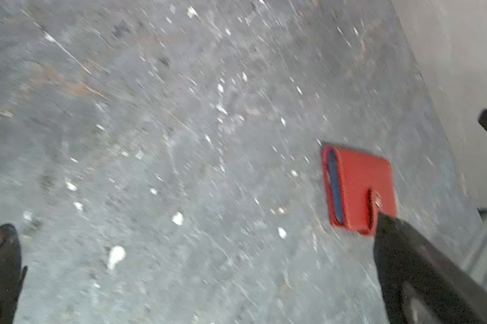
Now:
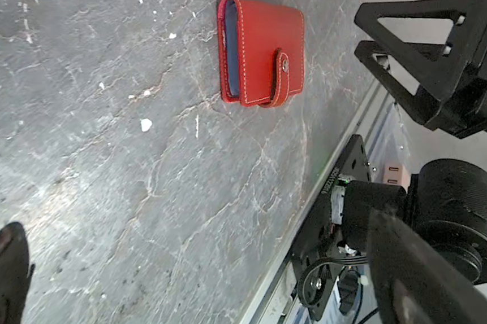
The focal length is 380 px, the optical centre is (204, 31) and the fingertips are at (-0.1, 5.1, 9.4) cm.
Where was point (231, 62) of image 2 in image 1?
[335, 196]
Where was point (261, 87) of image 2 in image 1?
[360, 217]
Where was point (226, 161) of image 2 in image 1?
[338, 275]
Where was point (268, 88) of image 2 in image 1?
[365, 219]
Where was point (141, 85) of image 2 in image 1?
[277, 204]
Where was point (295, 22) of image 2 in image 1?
[384, 168]
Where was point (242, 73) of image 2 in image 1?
[344, 205]
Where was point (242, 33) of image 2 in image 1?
[342, 175]
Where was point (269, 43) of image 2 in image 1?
[363, 183]
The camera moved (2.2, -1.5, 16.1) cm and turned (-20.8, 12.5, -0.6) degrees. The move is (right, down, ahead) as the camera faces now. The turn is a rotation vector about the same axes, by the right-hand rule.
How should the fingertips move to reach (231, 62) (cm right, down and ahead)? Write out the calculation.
In image 1: (335, 196)
Lens distortion: small, but non-square pixels can throw off triangulation
Depth ~ 28.1 cm
Right of the camera = (x - centre x) * depth / focal length = (231 - 204) * 28.1 / 380 = 2.0 cm
Down from the camera = (y - centre y) * depth / focal length = (62 - 31) * 28.1 / 380 = 2.3 cm
From the fingertips = (right, down, depth) - fingertips = (2.0, 2.3, 28.1) - (-0.1, 5.1, 9.4) = (2.1, -2.8, 18.7) cm
Would the fingertips close on that exact spot? no
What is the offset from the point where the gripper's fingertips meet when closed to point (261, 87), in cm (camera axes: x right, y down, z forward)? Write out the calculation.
In image 1: (360, 217)
Lens distortion: small, but non-square pixels can throw off triangulation
Depth ~ 29.2 cm
Right of the camera ~ 4.4 cm
Down from the camera ~ 4.0 cm
From the fingertips = (right, down, depth) - fingertips = (4.4, 4.0, 29.2) - (-0.1, 5.1, 9.4) = (4.5, -1.1, 19.8) cm
Would the fingertips close on that exact spot? no
